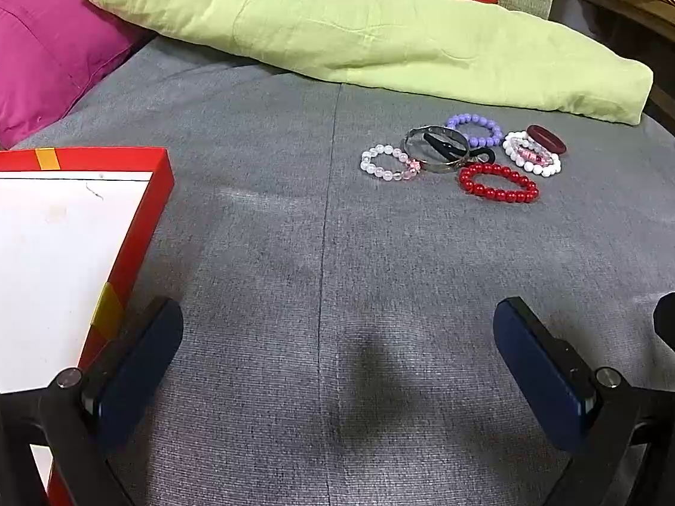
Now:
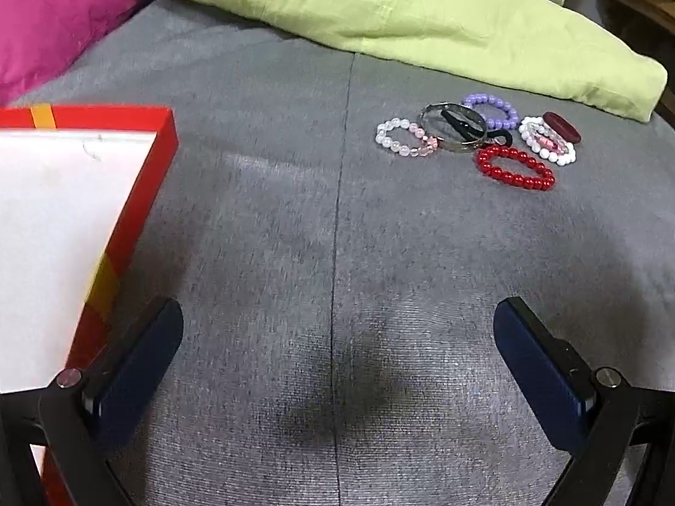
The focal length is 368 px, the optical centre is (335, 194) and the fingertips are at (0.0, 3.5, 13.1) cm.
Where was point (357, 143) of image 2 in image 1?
[343, 172]
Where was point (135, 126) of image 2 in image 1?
[133, 166]
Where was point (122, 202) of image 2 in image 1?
[122, 237]
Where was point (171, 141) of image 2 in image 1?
[167, 178]
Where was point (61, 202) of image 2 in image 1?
[66, 237]
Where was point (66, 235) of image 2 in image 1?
[71, 268]
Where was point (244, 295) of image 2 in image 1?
[236, 317]
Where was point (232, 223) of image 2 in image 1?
[226, 252]
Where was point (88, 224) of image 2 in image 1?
[92, 257]
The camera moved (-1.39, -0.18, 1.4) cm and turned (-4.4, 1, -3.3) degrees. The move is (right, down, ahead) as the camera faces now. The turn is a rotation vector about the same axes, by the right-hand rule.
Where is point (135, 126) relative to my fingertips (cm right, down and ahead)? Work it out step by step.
Same point in image 1: (133, 166)
Lens distortion: large, but it mostly cancels out here
Without the rotation = (133, 166) rotated by (4.4, -1, 3.3) degrees = (125, 125)
Parallax in x = 125 - 135 = -10 px
Pixels from centre = 125 - 335 = -210 px
Depth = (focal length × move right - pixels from centre × move ahead) / parallax = (368 × (-1.39) - (-210) × 1.4) / (-10) = (-511.52 - (-294)) / (-10) = -217.52 / (-10) = 21.8 cm
Right of the camera ≈ -13.5 cm
Down from the camera ≈ -4.6 cm
Offset = (right, down, depth) - fingertips = (-13.5, -4.6, 21.8) - (0.0, 3.5, 13.1) = (-13.5, -8.1, 8.7) cm
Would closing now pinch that exact spot? no
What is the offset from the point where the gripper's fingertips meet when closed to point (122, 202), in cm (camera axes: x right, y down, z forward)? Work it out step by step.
Same point in image 1: (122, 237)
Lens distortion: too large to triangulate
Depth by eye ≈ 19.6 cm
Right of the camera ≈ -12.9 cm
Down from the camera ≈ 0.5 cm
Offset = (right, down, depth) - fingertips = (-12.9, 0.5, 19.6) - (0.0, 3.5, 13.1) = (-12.9, -3.0, 6.5) cm
Would closing now pinch that exact spot? no
